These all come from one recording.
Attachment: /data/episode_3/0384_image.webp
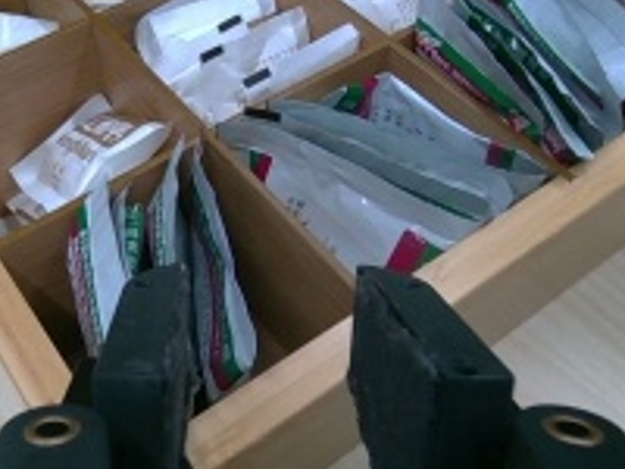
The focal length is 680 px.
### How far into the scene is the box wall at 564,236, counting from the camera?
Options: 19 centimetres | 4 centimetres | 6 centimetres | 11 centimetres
19 centimetres

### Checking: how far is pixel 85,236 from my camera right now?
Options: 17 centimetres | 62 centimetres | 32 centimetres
17 centimetres

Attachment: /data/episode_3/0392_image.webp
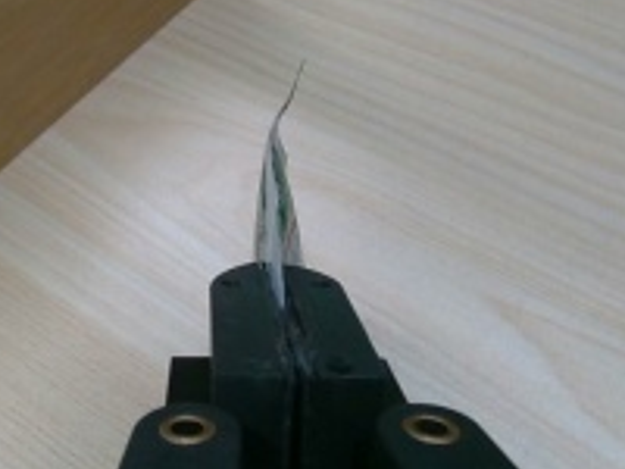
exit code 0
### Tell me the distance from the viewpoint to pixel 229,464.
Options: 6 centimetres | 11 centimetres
6 centimetres

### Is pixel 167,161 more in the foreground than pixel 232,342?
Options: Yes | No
No

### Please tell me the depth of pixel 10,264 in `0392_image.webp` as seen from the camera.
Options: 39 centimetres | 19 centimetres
19 centimetres

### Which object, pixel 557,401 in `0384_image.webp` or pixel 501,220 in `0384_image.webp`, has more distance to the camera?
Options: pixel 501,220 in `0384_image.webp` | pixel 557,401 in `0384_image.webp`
pixel 557,401 in `0384_image.webp`

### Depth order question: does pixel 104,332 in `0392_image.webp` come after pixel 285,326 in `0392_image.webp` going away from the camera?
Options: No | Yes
Yes

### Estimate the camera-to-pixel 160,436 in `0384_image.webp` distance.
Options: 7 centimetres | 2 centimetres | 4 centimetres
7 centimetres

